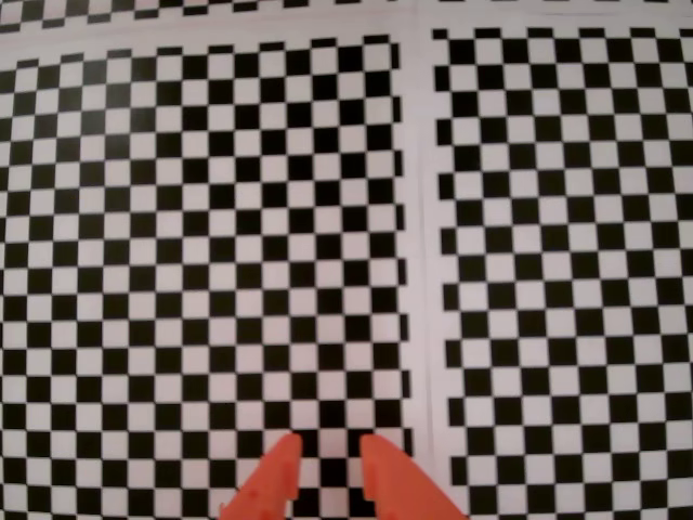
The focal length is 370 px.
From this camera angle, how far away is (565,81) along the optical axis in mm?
102

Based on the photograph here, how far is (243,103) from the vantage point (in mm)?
104

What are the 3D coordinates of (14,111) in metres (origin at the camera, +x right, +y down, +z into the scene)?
(-0.094, -0.044, 0.106)

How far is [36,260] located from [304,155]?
0.08 metres

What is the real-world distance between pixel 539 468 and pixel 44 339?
13.9 cm

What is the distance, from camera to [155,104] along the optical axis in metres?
0.10

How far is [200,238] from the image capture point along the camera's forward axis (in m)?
0.10

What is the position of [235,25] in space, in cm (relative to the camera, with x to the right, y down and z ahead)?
(-3.0, -6.7, 10.5)

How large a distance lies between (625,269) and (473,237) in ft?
0.14

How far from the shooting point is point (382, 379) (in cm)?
10.2

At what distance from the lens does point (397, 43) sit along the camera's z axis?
0.10 meters

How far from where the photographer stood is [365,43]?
10.4 centimetres

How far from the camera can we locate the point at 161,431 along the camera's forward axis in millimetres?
103

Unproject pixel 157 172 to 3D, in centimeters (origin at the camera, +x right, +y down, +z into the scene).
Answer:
(-5.2, -2.6, 10.4)

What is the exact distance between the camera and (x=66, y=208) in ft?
0.34

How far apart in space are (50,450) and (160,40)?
11.8 centimetres

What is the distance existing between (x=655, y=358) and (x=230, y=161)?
127 mm

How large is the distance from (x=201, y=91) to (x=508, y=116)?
0.08m
